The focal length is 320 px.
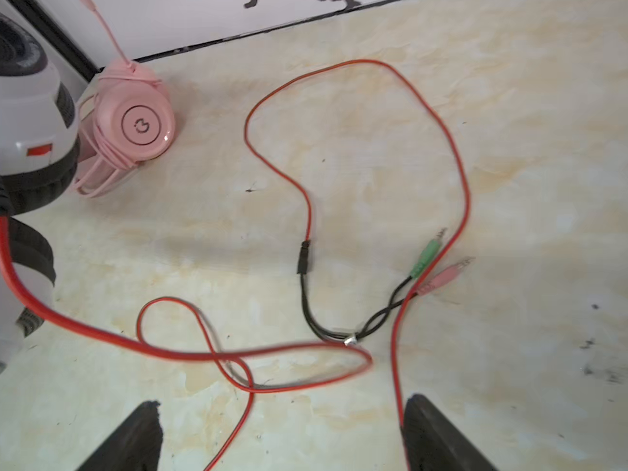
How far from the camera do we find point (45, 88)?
120 millimetres

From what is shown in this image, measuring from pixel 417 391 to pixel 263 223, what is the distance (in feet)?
0.673

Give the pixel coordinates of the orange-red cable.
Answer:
(359, 61)

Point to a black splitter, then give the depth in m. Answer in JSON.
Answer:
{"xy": [303, 257], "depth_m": 0.301}

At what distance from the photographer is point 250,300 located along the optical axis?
0.314 m

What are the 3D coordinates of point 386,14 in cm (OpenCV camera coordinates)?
(9.5, -27.7, 44.1)

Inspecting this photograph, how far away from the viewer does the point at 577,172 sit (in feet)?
0.909

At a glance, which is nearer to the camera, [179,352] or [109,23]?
[179,352]

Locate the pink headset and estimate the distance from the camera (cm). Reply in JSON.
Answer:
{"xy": [137, 120], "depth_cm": 41.7}

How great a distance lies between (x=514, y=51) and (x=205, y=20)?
504 mm

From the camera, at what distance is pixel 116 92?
1.299ft

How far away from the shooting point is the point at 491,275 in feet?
0.858

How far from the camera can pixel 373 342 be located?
0.867 feet

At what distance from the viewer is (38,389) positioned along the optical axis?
34.5 centimetres

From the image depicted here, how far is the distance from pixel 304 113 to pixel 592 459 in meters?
0.374

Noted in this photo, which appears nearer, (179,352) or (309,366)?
(309,366)

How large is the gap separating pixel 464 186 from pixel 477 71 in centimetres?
13.4

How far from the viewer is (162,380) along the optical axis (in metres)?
0.305

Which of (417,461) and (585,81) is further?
(585,81)

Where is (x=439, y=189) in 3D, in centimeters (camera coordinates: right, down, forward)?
(11.1, -3.9, 30.5)

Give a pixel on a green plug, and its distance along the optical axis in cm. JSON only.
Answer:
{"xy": [425, 257], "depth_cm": 27.8}
